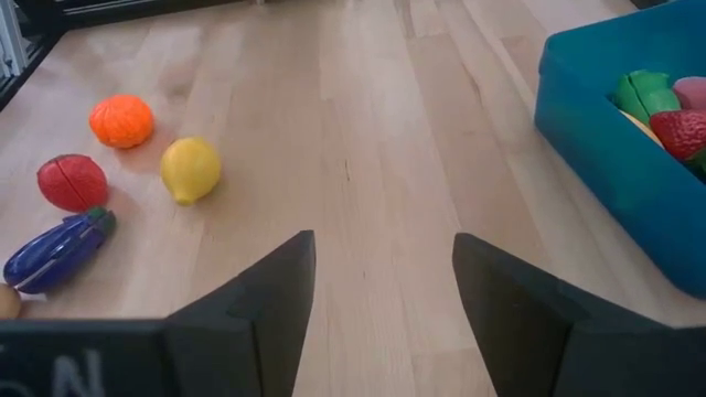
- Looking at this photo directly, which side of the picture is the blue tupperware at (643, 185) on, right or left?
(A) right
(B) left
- (A)
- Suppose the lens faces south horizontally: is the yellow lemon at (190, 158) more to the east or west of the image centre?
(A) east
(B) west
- (A)
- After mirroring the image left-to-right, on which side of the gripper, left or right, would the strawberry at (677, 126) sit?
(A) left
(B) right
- (A)
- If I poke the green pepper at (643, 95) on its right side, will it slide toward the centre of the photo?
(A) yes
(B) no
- (A)
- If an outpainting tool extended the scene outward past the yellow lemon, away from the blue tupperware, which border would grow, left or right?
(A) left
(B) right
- (A)
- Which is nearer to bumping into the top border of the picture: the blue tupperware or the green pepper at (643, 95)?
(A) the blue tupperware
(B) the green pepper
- (B)
